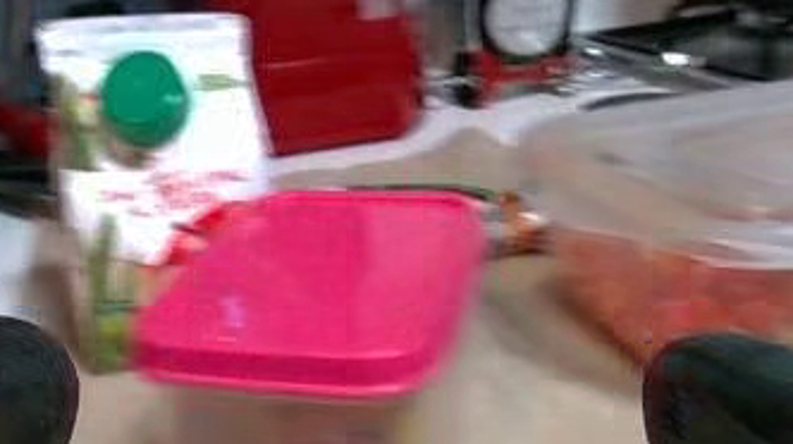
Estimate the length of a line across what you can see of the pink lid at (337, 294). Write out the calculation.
Real span ≈ 6.9 cm
Edges: (163, 294), (471, 294)
Span in the image = 471 − 163 = 308 px
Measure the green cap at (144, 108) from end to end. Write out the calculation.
Real span ≈ 3.0 cm
Edges: (144, 51), (144, 149)
Span in the image = 149 − 51 = 98 px
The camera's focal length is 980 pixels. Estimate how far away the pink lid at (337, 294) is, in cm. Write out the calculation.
Depth = focal length × real span / span in the image = 980 × 6.9 / 308 = 22.0 cm
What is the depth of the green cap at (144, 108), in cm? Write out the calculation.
Depth = focal length × real span / span in the image = 980 × 3.0 / 98 = 30.0 cm
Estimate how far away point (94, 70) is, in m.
0.298
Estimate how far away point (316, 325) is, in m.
0.201
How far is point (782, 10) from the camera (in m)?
0.653
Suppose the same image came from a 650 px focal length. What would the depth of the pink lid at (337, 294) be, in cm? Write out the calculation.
Depth = focal length × real span / span in the image = 650 × 6.9 / 308 = 14.6 cm
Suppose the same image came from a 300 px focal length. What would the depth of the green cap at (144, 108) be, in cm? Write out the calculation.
Depth = focal length × real span / span in the image = 300 × 3.0 / 98 = 9.2 cm
